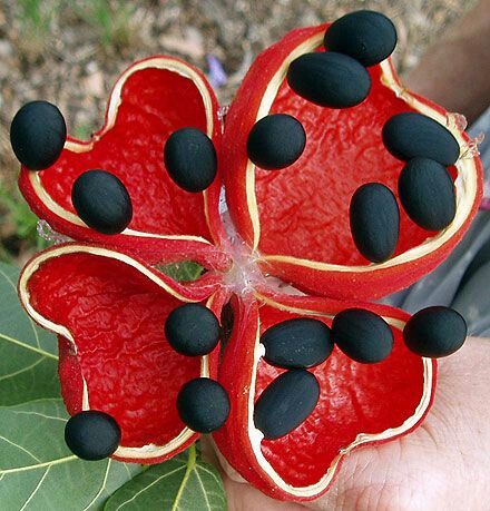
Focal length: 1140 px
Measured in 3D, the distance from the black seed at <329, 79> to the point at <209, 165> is 1.1 inches.
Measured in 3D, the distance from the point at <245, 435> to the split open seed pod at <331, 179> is 2.3 inches.
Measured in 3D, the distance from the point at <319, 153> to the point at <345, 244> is 0.8 inches.
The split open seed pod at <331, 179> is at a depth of 9.2 inches.
